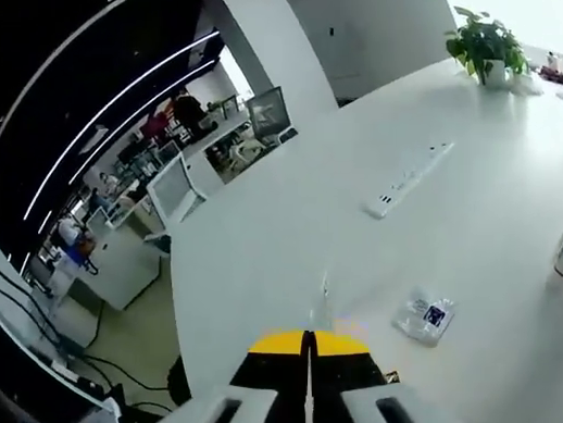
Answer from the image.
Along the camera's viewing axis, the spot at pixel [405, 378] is 17 cm out.
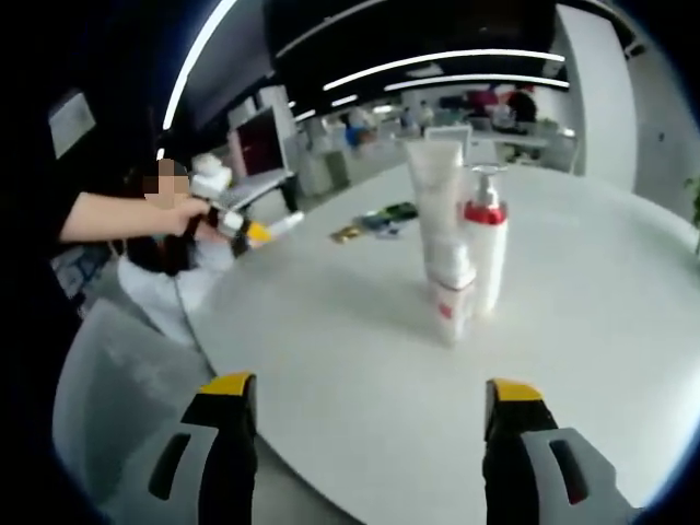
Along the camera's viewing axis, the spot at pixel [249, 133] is 63 cm out.
